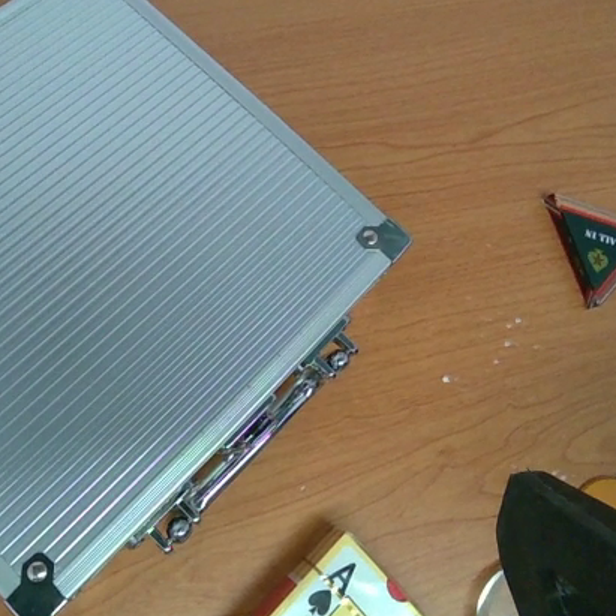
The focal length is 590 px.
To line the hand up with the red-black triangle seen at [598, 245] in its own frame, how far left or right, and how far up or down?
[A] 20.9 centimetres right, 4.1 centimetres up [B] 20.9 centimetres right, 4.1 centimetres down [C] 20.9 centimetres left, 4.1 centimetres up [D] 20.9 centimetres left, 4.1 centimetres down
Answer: B
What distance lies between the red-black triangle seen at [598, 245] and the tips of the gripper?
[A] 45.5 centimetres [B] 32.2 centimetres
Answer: B
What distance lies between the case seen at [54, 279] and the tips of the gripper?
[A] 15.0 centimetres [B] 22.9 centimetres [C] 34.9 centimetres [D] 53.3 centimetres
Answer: A
